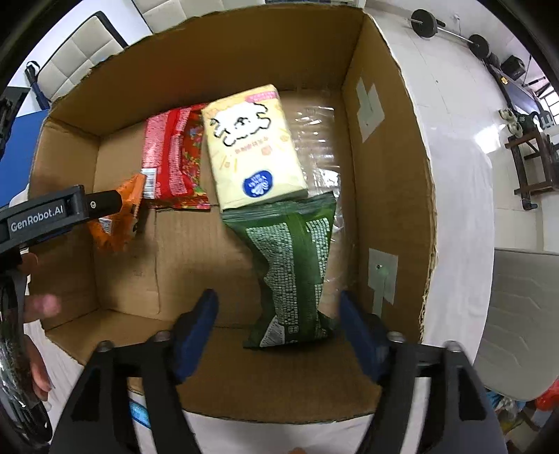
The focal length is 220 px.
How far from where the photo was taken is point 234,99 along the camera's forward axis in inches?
5.02

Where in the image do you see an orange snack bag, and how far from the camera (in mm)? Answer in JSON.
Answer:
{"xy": [115, 224], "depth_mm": 139}

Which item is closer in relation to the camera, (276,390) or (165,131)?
(276,390)

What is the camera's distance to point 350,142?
163 millimetres

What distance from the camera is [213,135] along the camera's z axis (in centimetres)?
12.9

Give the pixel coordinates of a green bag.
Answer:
(297,268)

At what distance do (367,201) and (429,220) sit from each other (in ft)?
0.229

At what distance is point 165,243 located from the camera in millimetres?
173

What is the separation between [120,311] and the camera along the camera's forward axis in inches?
7.03

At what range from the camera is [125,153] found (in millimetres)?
174

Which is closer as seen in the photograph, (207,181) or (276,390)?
(276,390)

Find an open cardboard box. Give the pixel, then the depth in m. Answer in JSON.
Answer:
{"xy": [387, 146], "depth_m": 0.110}

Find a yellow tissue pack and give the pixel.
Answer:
(251, 142)

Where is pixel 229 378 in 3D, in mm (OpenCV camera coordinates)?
(-32, 91, 114)

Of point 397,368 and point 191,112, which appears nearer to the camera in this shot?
point 397,368

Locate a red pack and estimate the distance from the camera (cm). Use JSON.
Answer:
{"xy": [175, 158], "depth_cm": 14.7}

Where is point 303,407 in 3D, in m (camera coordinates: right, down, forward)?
(0.013, 0.091, 0.087)

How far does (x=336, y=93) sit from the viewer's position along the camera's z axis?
161mm

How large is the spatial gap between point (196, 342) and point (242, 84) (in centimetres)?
18.4

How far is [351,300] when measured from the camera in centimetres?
10.0

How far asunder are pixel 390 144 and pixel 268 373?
16.3 cm

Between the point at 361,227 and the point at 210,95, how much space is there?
17.3 centimetres
